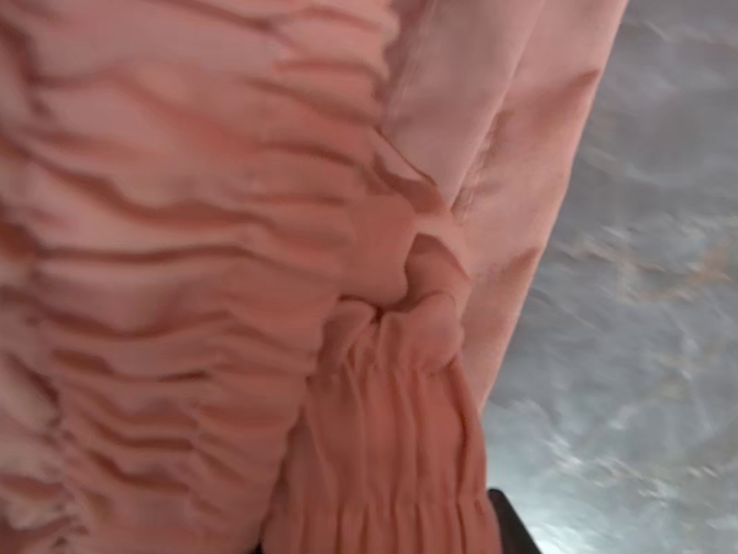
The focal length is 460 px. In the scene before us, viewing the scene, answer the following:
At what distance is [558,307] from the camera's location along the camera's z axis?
103 millimetres

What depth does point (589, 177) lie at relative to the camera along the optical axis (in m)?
0.099

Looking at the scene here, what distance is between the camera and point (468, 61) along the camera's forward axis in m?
0.091

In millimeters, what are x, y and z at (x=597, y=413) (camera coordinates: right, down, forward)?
(54, 30, 108)

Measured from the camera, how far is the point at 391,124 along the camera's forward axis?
0.306 feet

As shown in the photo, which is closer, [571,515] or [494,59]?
[494,59]

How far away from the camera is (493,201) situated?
0.096 meters

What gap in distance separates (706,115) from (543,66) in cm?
4.0

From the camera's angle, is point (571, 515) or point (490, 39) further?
point (571, 515)

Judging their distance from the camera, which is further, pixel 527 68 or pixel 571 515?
pixel 571 515

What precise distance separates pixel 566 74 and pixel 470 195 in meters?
0.031

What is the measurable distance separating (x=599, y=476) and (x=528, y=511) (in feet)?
0.062

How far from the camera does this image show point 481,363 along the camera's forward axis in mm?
103

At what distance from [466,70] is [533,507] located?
0.312 feet

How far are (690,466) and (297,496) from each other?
3.90 inches

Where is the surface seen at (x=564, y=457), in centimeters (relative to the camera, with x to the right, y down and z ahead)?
(4.7, 4.0, 11.0)

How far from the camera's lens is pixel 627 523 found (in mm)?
114

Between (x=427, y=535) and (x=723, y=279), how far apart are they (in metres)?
0.089

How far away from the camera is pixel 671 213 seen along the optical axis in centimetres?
10.1

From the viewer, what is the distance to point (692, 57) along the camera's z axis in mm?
95

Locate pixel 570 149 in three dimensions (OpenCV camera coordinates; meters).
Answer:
(0.043, -0.026, 0.096)
